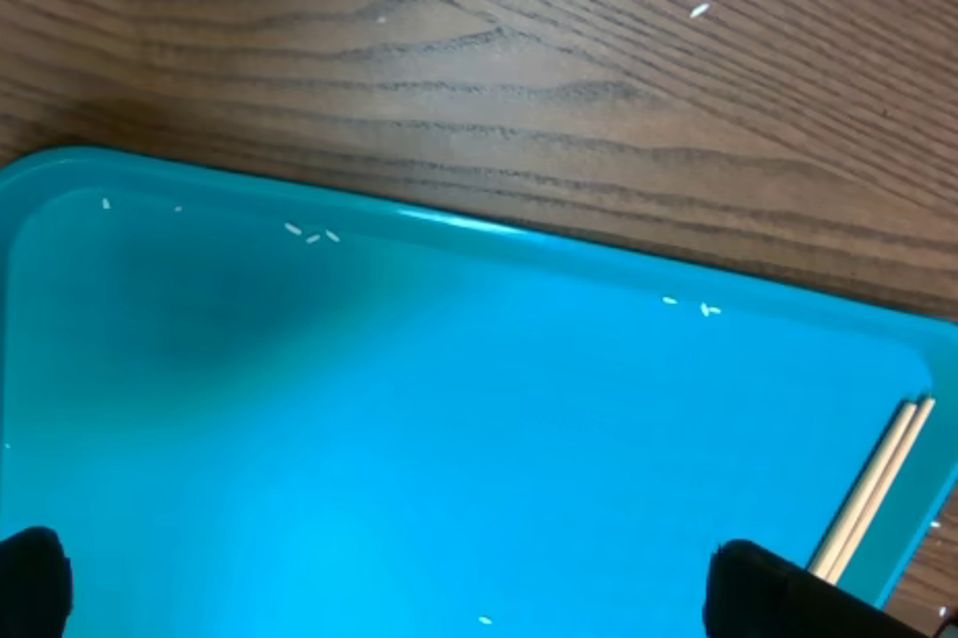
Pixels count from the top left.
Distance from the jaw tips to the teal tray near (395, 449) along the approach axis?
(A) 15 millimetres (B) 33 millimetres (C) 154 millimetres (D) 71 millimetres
(C)
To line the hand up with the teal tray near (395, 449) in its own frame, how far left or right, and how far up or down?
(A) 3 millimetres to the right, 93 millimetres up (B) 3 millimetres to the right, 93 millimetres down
(B)
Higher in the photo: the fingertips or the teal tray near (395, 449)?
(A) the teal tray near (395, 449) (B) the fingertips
(A)
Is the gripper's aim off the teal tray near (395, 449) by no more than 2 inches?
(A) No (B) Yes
(A)
